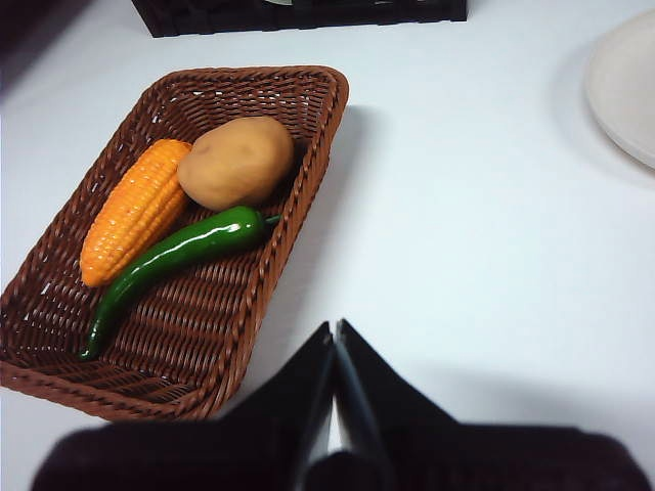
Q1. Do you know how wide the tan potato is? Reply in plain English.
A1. About 8.5 cm.

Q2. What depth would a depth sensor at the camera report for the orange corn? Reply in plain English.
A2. It's about 34.5 cm away.

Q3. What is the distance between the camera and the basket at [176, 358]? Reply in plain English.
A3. It's 31.4 cm away.

